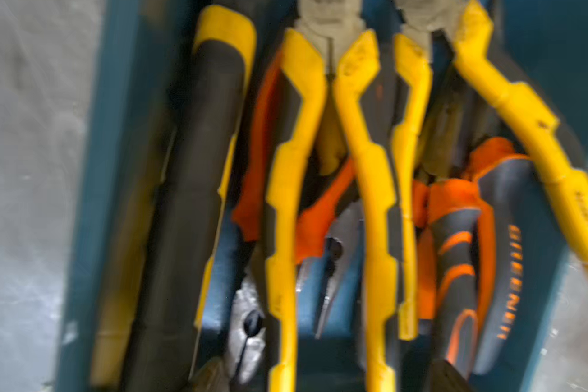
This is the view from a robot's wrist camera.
(1) Is the dark teal plastic storage box near (566, 60) leftward or rightward of the gripper?
Solution: Right
(2) Wrist camera view: which way, up or down, to aim the gripper at the dark teal plastic storage box near (566, 60)?
Solution: Up
(3) How far away from the viewer does the dark teal plastic storage box near (566, 60) sit? No need to be exact.
Solution: 13 cm
